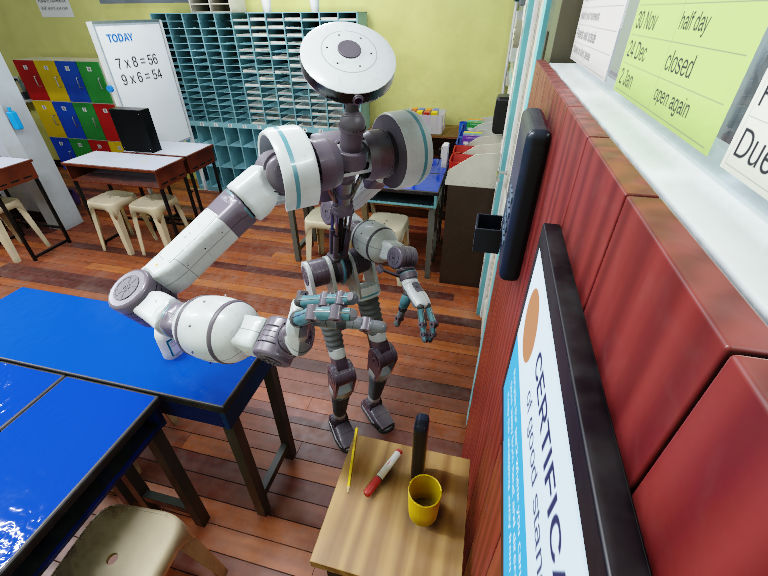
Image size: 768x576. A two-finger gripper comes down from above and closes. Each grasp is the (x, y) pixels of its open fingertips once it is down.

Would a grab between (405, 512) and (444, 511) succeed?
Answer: Yes

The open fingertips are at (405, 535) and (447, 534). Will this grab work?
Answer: No

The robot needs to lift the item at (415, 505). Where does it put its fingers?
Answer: [[401, 507], [445, 514]]

